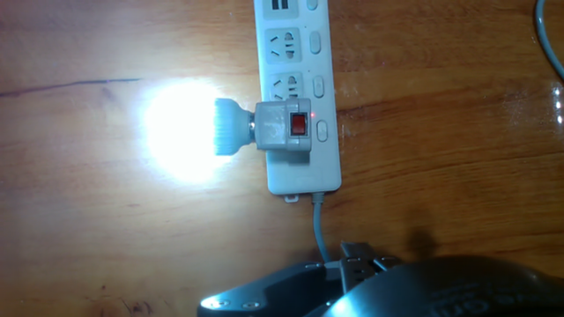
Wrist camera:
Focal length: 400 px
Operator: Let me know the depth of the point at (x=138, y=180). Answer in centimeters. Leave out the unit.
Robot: 40.6
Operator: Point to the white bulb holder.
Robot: (x=286, y=126)
